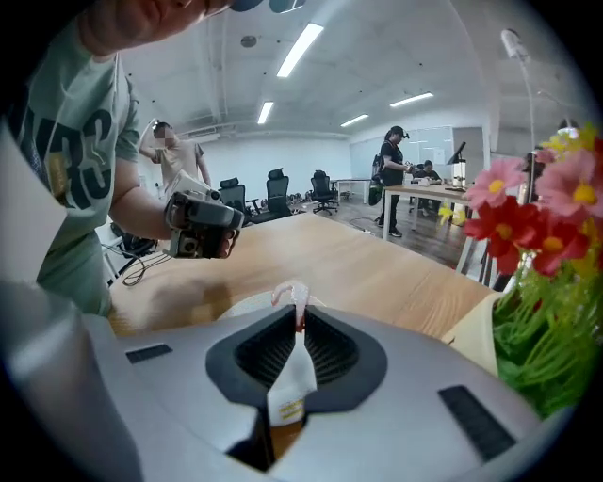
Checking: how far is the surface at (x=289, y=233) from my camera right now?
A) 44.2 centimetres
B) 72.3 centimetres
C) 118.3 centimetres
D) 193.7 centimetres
A) 44.2 centimetres
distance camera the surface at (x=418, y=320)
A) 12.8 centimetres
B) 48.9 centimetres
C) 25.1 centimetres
A) 12.8 centimetres
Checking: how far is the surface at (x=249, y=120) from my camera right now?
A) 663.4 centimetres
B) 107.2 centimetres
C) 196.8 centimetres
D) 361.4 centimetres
D) 361.4 centimetres
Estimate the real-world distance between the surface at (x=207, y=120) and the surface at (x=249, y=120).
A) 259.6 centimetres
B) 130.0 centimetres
B) 130.0 centimetres
